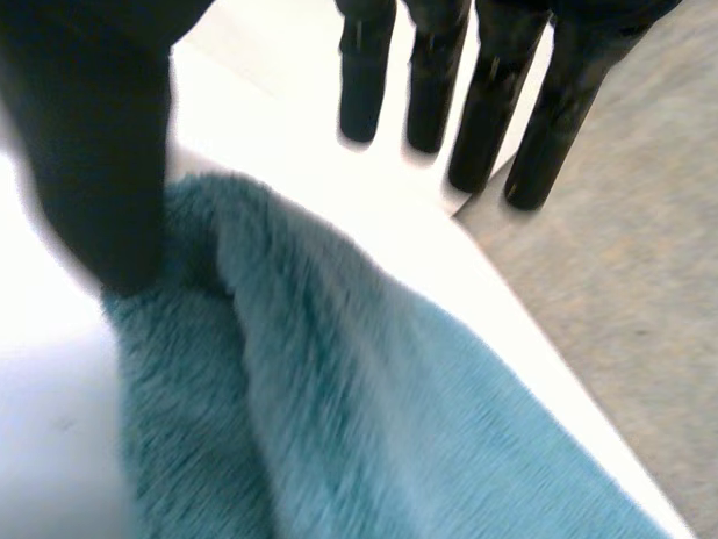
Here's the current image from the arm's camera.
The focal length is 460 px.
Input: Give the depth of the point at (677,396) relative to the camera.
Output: ~0.529 meters
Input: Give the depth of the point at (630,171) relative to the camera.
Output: ~0.648 meters
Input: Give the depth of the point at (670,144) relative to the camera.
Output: ~0.620 meters
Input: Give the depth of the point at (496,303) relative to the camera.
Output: ~0.618 meters
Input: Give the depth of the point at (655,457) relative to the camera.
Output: ~0.527 meters
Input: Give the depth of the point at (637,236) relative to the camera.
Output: ~0.615 meters
